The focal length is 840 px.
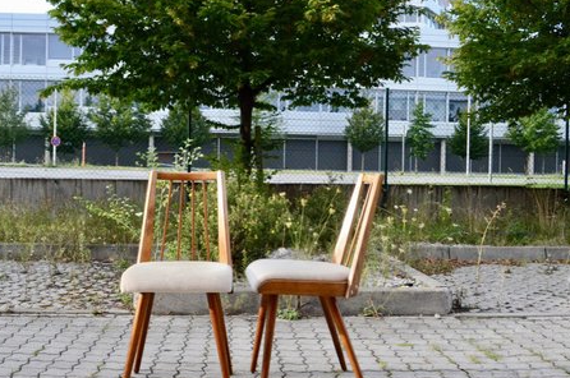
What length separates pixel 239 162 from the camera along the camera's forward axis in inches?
474

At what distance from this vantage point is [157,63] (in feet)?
36.9

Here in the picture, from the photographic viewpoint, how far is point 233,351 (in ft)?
19.3

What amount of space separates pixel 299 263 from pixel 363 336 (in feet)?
5.78

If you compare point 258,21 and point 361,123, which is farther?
point 361,123

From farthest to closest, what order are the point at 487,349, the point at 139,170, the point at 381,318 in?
the point at 139,170 > the point at 381,318 > the point at 487,349

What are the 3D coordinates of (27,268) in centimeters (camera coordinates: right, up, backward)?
(-286, -89, -921)

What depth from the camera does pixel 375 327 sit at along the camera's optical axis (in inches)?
268

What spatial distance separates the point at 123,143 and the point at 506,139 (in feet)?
74.0

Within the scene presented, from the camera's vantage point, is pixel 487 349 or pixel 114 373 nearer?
pixel 114 373

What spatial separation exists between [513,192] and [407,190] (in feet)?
6.20

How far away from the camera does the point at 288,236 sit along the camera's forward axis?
940 cm

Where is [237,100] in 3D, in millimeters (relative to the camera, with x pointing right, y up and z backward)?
(-739, 1371, -12892)

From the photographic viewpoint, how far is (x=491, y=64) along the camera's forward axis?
12.8 meters

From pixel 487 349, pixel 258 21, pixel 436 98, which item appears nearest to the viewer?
pixel 487 349

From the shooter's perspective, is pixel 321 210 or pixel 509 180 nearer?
pixel 321 210

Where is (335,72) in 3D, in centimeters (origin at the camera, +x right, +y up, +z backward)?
(73, 170, -1221)

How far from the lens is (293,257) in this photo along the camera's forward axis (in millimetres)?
8296

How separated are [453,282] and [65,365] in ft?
16.6

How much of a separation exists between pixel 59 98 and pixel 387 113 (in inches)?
1216

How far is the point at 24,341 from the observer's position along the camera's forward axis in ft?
19.7

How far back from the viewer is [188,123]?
1366 cm

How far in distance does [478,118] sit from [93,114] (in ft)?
95.4
